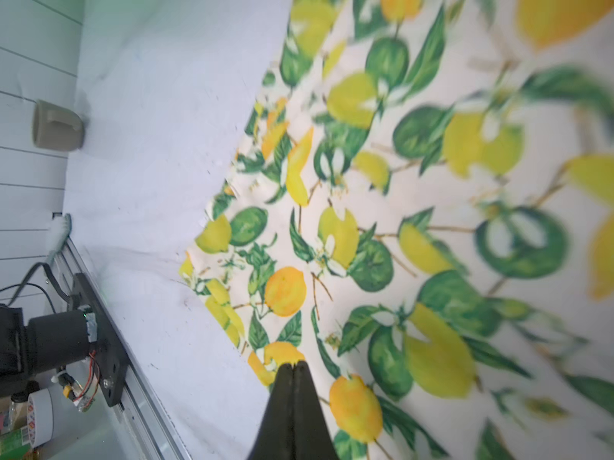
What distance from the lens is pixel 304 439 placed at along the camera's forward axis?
0.201 ft

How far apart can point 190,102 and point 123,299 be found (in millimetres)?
231

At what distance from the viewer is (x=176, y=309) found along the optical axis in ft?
0.750

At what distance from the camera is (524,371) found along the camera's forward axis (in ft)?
0.311

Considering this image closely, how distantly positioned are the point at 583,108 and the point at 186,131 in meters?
0.241

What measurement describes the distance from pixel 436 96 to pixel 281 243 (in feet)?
0.337

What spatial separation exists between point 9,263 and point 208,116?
0.577 metres

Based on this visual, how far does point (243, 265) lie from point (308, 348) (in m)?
0.068

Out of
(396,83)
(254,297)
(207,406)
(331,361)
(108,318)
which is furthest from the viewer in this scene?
(108,318)

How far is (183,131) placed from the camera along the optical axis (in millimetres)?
222

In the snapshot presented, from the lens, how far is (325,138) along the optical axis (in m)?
0.137

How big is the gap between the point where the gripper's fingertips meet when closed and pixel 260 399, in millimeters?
95

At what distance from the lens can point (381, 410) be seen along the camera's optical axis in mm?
122

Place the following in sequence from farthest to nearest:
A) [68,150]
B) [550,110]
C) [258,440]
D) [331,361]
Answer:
[68,150], [331,361], [550,110], [258,440]

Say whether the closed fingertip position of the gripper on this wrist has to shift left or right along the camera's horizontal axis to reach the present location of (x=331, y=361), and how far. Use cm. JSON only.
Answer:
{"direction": "right", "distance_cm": 1.9}

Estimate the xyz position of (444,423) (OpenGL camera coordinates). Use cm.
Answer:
(5.6, -7.4, -10.9)

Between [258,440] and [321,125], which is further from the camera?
[321,125]

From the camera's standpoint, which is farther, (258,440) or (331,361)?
(331,361)

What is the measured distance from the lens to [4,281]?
0.463 metres

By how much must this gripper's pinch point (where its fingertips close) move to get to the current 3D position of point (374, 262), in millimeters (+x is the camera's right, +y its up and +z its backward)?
(37, 36, -28)

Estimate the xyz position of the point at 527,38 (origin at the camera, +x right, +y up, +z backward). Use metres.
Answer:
(0.077, 0.063, -0.093)

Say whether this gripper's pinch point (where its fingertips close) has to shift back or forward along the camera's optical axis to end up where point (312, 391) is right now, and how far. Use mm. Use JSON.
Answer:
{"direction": "back", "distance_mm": 17}

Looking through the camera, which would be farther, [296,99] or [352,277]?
[296,99]

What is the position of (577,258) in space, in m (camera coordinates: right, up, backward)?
(0.086, -0.008, -0.087)

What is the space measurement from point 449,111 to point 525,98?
0.90 inches

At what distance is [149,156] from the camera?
0.853 ft

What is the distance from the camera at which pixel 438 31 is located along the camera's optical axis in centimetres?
10.7
